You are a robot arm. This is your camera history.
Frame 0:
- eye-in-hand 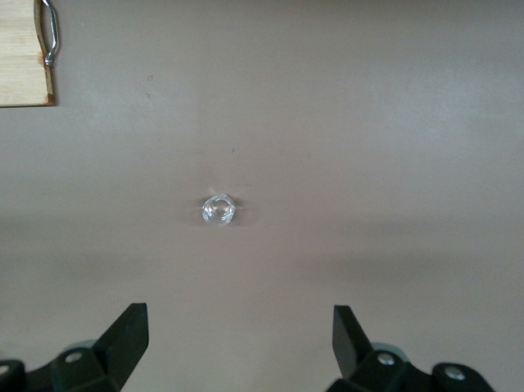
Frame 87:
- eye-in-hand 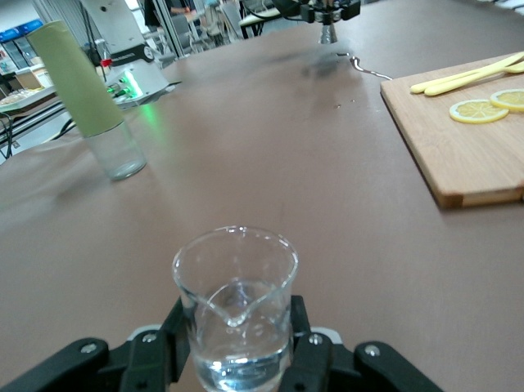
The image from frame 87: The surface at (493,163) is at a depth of eleven inches.
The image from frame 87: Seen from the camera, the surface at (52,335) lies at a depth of eleven inches.
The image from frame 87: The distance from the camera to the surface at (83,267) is fourteen inches.
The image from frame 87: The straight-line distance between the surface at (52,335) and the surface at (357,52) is thirty-three inches.
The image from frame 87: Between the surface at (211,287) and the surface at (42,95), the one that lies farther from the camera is the surface at (42,95).
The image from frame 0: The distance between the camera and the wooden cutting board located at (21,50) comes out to nineteen inches.
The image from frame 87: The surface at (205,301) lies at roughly five inches from the camera.
